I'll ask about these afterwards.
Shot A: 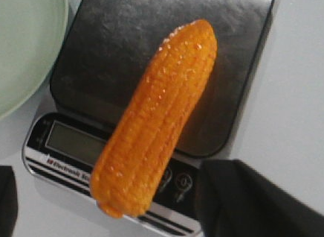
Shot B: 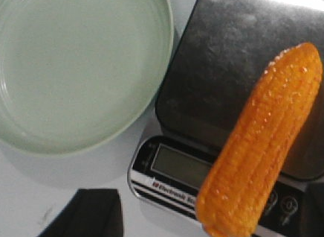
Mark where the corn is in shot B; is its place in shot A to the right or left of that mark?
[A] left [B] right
[A]
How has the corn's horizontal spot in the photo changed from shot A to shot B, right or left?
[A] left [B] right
[B]
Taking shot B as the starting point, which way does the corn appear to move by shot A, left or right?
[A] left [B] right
[A]
